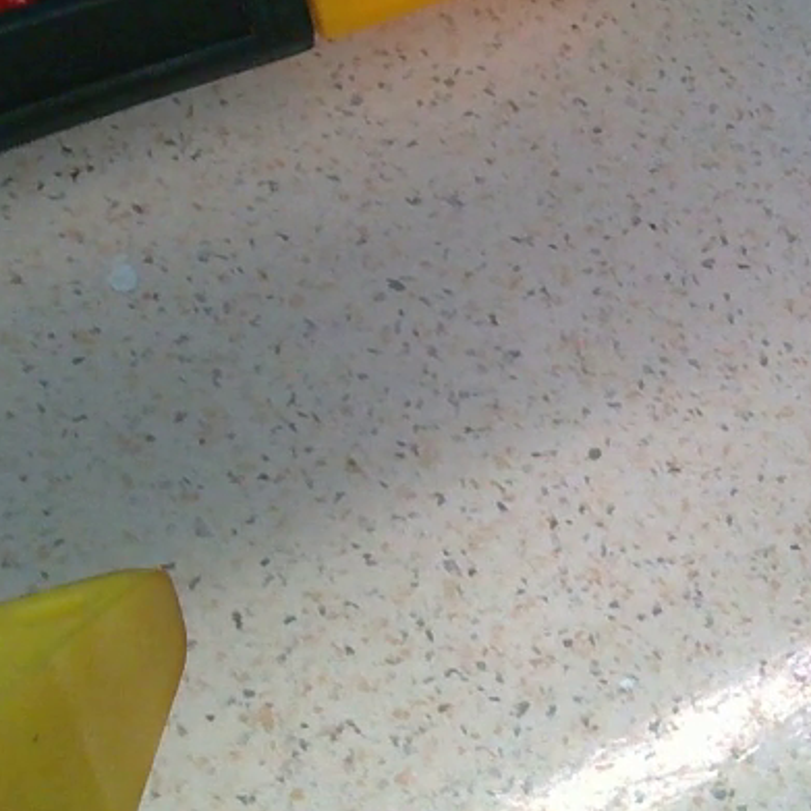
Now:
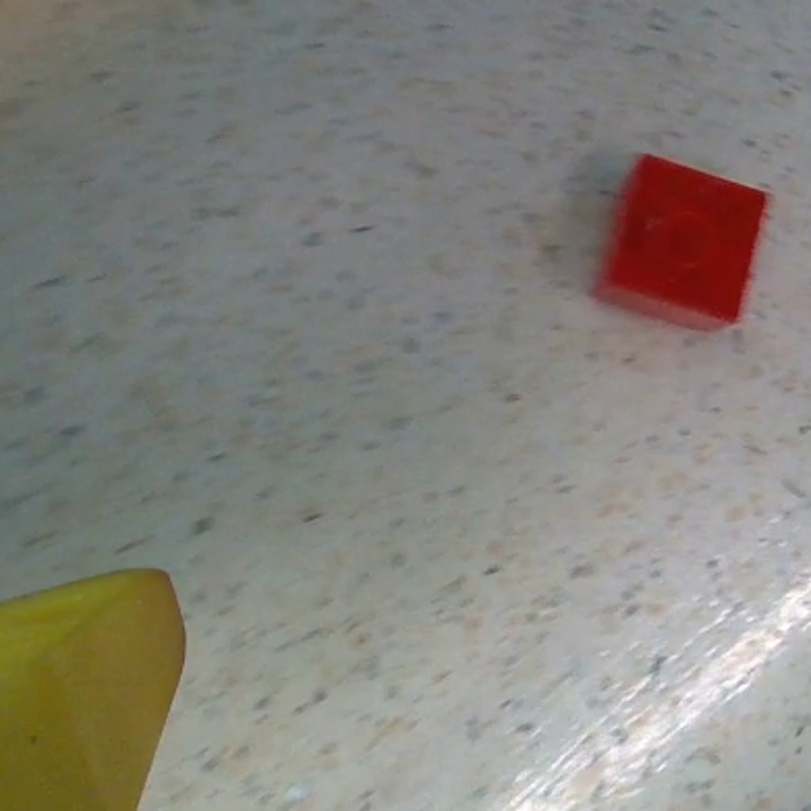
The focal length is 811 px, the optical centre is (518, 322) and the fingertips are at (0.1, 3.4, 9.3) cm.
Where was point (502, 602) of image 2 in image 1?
[799, 574]
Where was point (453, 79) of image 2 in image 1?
out of view
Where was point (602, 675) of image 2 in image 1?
out of view
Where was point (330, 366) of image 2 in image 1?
[706, 359]
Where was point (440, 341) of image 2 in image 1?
[784, 363]
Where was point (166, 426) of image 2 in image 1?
[583, 370]
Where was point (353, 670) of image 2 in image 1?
[684, 597]
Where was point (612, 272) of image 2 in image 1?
out of view
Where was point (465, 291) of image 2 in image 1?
[807, 332]
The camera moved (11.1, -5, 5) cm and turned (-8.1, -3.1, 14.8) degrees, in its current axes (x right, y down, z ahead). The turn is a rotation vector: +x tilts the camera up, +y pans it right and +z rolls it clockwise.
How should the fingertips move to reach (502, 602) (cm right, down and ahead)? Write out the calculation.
In image 1: (799, 574)
Lens distortion: small
Without the rotation = (799, 574) rotated by (8.1, 3.1, -14.8) degrees = (881, 374)
Parallax in x = 881 - 502 = 379 px
Pixels from centre = 881 - 518 = 363 px
Depth = (focal length * move right - pixels from centre * move ahead) / parallax = (811 * 11.1 - 363 * 5) / 379 = (9002.1 - 1815) / 379 = 7187.1 / 379 = 19.0 cm
Right of the camera = (x - centre x) * depth / focal length = (502 - 518) * 19.0 / 811 = -0.4 cm
Down from the camera = (y - centre y) * depth / focal length = (602 - 322) * 19.0 / 811 = 6.6 cm
Offset = (right, down, depth) - fingertips = (-0.4, 6.6, 19.0) - (0.1, 3.4, 9.3) = (-0.5, 3.2, 9.7) cm
Between the fingers? no
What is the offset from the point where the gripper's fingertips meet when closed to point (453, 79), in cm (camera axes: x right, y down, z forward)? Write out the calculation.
In image 1: out of view, so can't triangulate
Depth by eye: about 20.4 cm
Right of the camera = (x - centre x) * depth / focal length = (453 - 518) * 20.4 / 811 = -1.6 cm
Down from the camera = (y - centre y) * depth / focal length = (79 - 322) * 20.4 / 811 = -6.1 cm
Offset = (right, down, depth) - fingertips = (-1.6, -6.1, 20.4) - (0.1, 3.4, 9.3) = (-1.7, -9.5, 11.1) cm
Between the fingers? no
